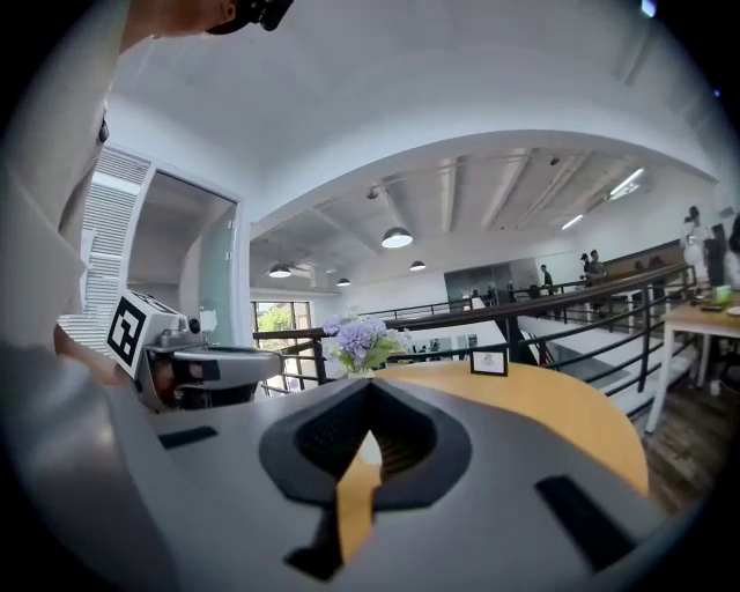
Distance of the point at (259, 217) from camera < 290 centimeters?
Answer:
Yes
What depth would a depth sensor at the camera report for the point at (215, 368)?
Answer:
Approximately 11 centimeters
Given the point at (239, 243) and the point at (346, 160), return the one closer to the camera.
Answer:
The point at (346, 160)
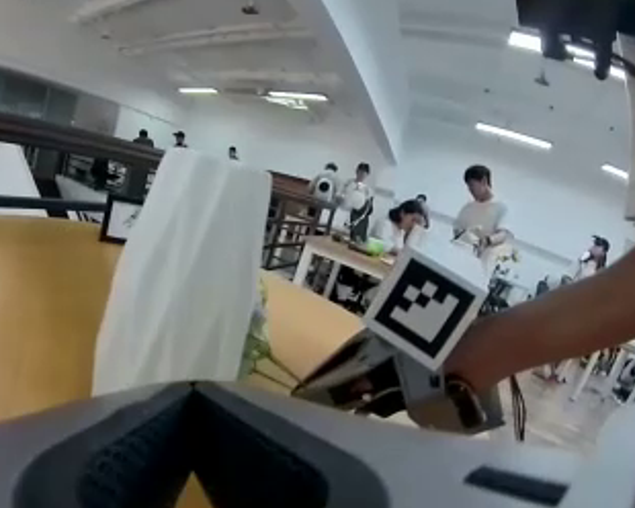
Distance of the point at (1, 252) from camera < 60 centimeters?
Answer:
Yes
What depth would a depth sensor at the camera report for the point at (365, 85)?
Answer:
Approximately 235 centimeters
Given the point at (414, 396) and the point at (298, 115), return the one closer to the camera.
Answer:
The point at (414, 396)
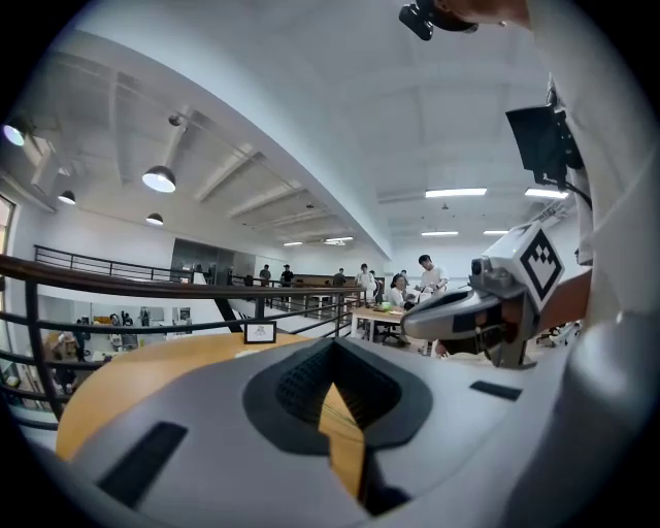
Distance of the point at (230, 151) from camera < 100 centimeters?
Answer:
No
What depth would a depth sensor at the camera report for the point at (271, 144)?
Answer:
Approximately 90 centimeters
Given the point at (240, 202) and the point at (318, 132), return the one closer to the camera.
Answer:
The point at (318, 132)
